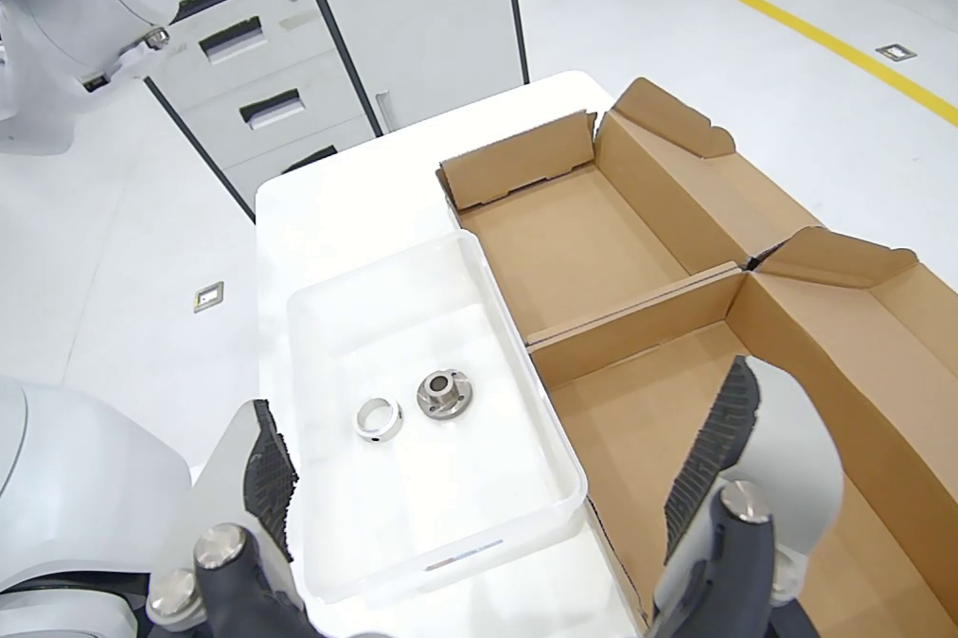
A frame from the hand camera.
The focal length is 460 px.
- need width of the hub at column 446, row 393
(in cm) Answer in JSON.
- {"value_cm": 5.6}
